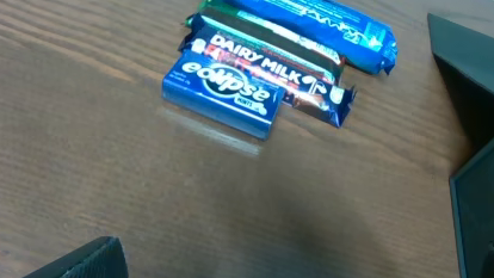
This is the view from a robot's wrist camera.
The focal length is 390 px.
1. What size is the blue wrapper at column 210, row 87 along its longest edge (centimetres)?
My estimate is 7.6 cm.
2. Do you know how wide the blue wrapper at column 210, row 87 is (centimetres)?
Best guess: 3.9 cm.
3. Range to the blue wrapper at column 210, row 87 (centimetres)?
Somewhere near 26.2 cm.
